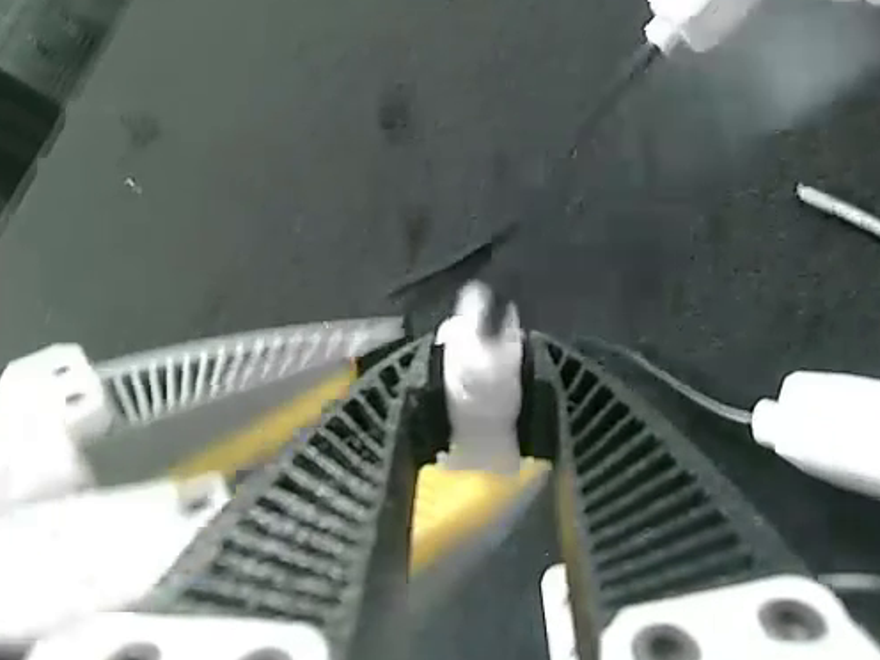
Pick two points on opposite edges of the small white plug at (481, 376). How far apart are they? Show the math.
Physical span ≈ 1.2 cm
Opposite edges: (442, 374), (520, 378)
Apparent span = √((520 − 442)² + (378 − 374)²) = 78 px
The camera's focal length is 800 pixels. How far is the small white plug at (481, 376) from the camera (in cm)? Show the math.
Distance = focal length × physical span / apparent span = 800 × 1.2 / 78 = 12.3 cm
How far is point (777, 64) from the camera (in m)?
0.253
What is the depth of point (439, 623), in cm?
23.7
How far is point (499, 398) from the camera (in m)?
0.125
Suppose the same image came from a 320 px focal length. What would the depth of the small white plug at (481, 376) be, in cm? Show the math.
Distance = focal length × physical span / apparent span = 320 × 1.2 / 78 = 4.9 cm
